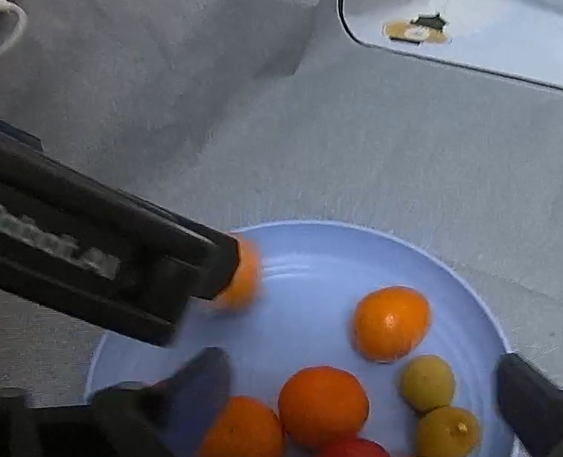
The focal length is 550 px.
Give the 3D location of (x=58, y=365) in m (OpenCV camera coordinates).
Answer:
(-0.123, 0.073, 0.281)

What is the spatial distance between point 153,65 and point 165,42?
0.017 metres

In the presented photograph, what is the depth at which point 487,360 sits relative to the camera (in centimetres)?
24.7

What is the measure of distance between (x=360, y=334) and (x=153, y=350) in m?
0.106

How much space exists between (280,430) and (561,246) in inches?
8.22

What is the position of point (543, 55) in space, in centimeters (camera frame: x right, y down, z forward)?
(23.9, -16.3, 46.0)

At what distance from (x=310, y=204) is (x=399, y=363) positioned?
129 mm

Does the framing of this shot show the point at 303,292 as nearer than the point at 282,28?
Yes

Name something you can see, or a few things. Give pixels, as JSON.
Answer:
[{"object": "wrapped orange", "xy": [241, 280]}]

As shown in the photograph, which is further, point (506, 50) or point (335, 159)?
point (506, 50)

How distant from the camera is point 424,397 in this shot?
0.243m

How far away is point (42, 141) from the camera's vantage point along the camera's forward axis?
0.294 meters

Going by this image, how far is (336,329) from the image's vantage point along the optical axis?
0.933 ft

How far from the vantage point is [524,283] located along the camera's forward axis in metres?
0.301

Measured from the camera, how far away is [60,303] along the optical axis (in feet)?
0.302

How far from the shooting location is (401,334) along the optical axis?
0.258m

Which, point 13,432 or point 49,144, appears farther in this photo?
point 49,144

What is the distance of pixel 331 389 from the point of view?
9.24 inches
